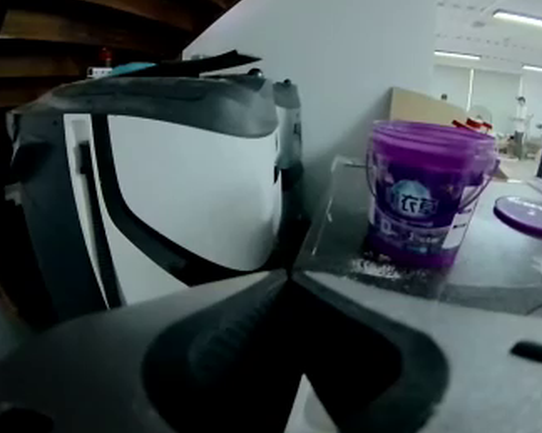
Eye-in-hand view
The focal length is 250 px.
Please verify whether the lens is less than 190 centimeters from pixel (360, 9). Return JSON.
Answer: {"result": true}
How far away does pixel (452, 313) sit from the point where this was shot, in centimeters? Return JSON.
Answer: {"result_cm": 6.8}
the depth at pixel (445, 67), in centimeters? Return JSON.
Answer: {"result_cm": 402.5}
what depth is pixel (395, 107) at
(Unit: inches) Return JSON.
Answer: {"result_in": 48.6}
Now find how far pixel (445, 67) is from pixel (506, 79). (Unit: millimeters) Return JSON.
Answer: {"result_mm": 1463}
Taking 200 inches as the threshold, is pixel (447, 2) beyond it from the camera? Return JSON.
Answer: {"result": false}
